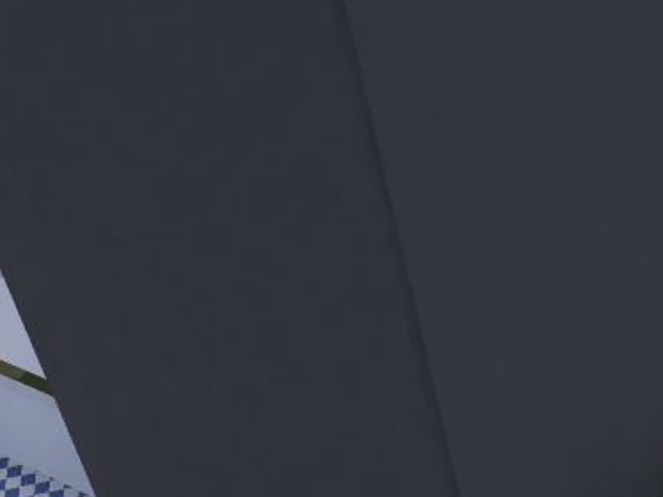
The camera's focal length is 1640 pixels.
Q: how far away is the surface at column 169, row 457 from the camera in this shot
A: about 0.923 metres
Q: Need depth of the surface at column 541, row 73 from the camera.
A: about 0.736 metres
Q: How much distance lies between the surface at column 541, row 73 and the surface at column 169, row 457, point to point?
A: about 0.328 metres
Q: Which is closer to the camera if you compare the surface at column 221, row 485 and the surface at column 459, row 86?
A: the surface at column 459, row 86
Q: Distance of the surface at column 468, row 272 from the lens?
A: about 0.727 metres
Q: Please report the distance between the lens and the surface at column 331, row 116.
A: about 0.646 metres
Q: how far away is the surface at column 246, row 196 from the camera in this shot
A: about 0.717 metres
